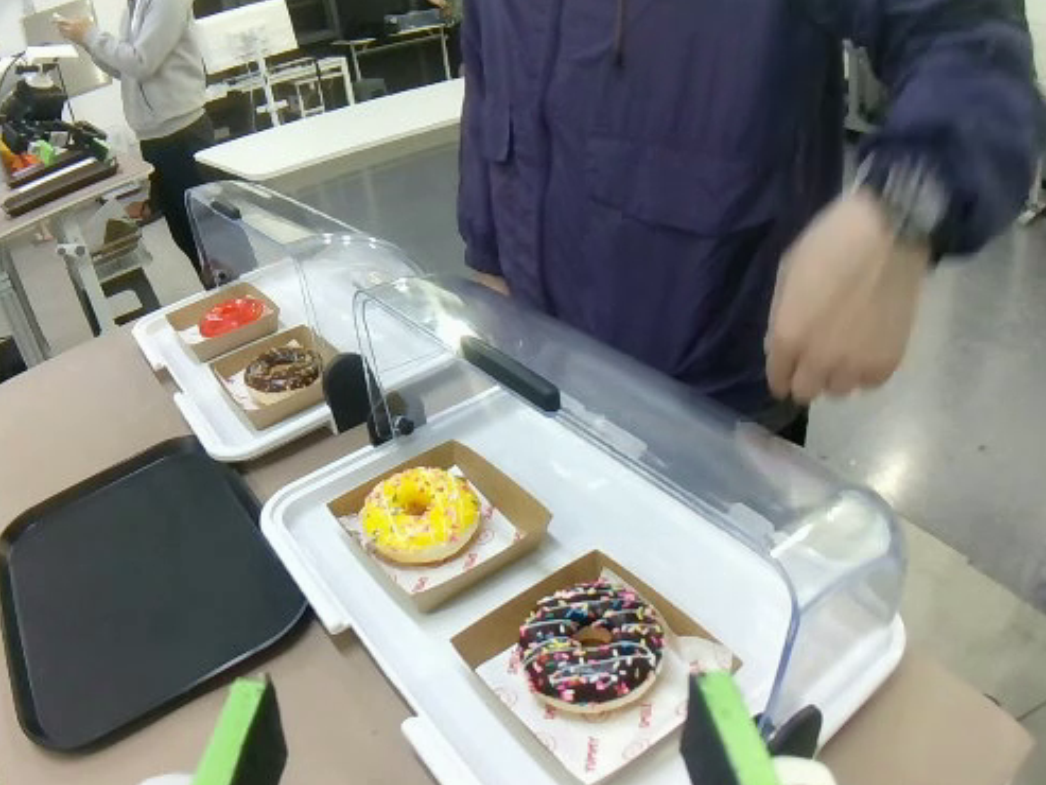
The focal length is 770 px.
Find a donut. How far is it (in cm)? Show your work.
Location: (590, 641)
Edge pixels: (525, 667), (662, 628)
Size in pixels = √((662 - 525)² + (667 - 628)²) = 142 px
Real size ≈ 8.9 cm
Distance from the camera = focal length · real size / size in pixels = 770 · 8.9 / 142 = 48.3 cm
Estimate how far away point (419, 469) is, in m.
0.628
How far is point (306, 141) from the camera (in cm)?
191.4
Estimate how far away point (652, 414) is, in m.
0.428
